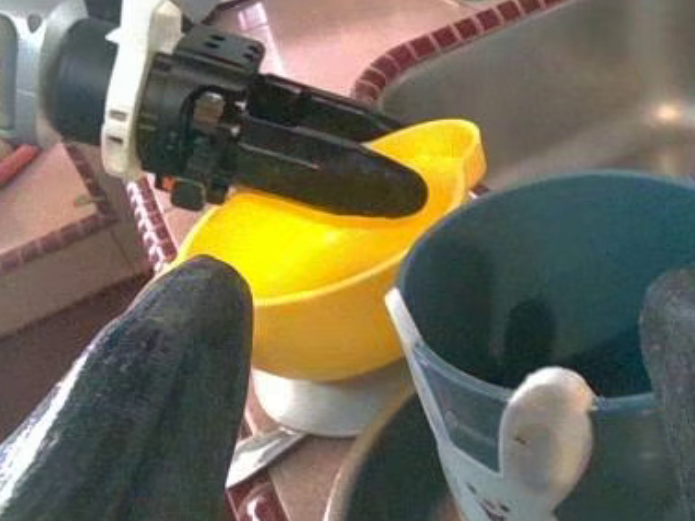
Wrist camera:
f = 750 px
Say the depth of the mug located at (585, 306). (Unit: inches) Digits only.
8
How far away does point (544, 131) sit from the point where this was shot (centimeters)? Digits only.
61
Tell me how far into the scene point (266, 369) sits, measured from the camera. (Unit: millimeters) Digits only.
246
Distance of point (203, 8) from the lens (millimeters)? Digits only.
271
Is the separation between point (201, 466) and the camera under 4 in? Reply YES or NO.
YES.
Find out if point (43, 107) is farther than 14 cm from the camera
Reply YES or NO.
YES.
